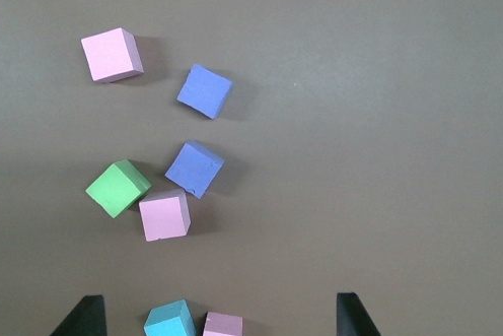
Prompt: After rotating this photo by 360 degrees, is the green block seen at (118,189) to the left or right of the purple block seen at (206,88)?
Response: left

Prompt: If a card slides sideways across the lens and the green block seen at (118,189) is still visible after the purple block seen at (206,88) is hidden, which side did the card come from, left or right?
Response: right

